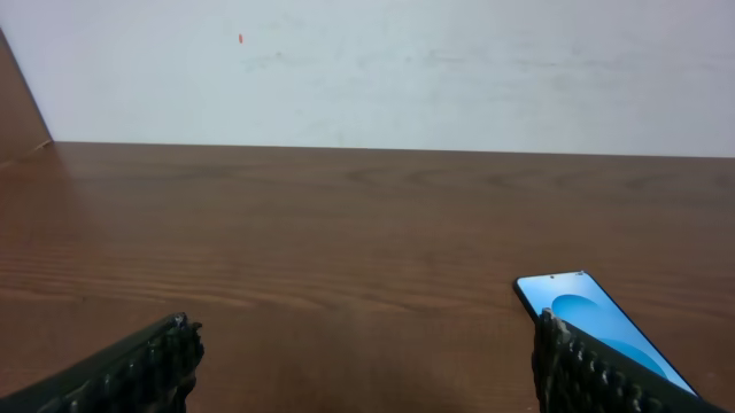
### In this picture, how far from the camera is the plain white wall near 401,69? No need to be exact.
Around 550 mm

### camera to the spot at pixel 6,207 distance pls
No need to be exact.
Around 453 mm

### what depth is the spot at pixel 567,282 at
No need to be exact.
Around 337 mm

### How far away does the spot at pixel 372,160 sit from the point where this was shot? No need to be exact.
Around 575 mm

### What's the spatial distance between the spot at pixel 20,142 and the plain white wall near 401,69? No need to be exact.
Around 602 mm

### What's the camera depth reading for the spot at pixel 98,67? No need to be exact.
Around 563 mm

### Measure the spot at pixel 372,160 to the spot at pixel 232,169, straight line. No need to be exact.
Around 209 mm

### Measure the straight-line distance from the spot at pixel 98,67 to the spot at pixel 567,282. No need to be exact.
Around 696 mm

